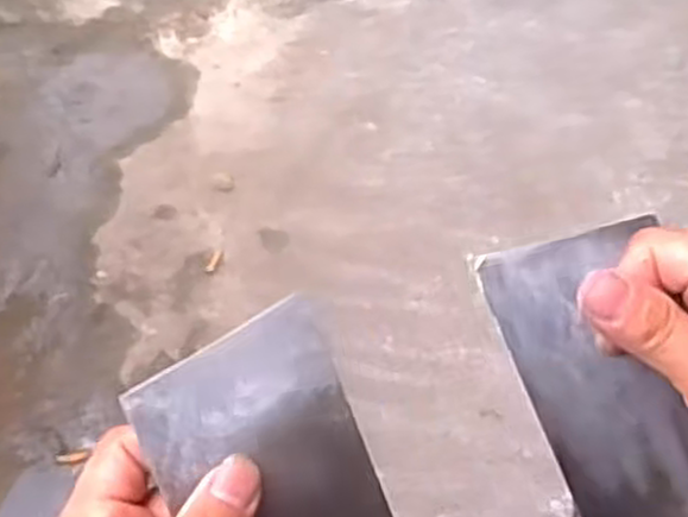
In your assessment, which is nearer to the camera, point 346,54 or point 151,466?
point 151,466

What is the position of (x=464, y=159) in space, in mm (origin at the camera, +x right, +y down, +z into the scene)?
(194, -159, 1539)

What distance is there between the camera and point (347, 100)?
1.641m

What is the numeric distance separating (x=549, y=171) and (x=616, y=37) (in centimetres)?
28.8

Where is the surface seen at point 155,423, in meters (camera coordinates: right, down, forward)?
(-0.067, 0.059, 0.342)

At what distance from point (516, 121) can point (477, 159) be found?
0.093m

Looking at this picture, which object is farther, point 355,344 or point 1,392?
point 1,392

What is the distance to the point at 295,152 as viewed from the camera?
1656 millimetres

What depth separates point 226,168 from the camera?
1.691 m

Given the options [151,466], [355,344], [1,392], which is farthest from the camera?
[1,392]

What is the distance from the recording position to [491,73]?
1598mm

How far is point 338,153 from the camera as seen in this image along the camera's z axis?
1627mm

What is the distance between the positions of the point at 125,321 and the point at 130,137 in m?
0.337

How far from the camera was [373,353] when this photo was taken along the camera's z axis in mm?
1449

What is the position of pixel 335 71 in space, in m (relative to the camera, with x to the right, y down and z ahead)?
(-0.013, -0.320, 1.666)

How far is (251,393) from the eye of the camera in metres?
0.347

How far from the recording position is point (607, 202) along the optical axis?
143.5 centimetres

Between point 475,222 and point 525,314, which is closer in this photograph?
point 525,314

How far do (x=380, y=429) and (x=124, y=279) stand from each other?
20.24 inches

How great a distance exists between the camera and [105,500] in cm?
33.2

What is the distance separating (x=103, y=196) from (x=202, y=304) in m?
0.262

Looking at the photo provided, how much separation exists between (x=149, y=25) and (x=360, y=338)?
0.733 metres

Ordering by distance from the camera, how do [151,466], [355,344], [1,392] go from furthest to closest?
[1,392] → [355,344] → [151,466]
